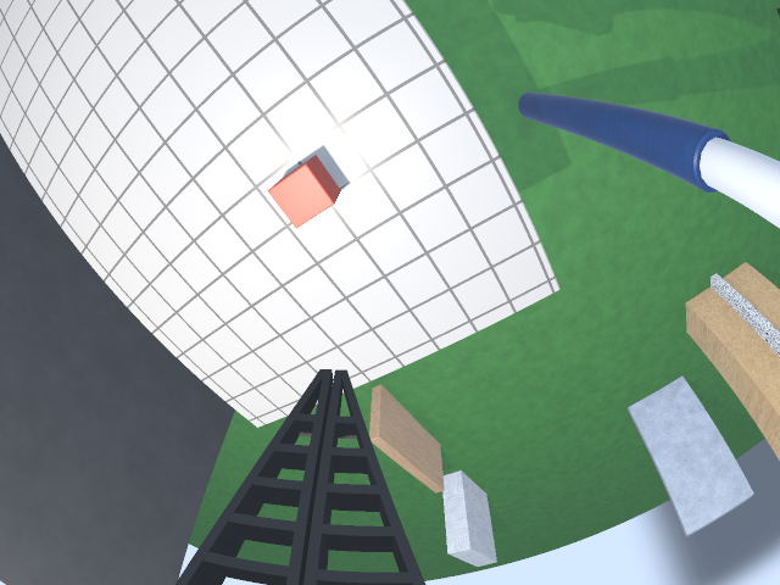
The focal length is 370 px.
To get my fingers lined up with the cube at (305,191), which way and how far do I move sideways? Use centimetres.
Left 6.4 cm
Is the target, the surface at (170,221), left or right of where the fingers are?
Left
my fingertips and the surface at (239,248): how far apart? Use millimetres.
373 mm
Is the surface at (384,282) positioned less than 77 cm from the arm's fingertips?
Yes
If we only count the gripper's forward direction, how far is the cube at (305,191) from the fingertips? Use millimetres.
264 mm
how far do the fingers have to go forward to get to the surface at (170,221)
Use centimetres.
31.7 cm
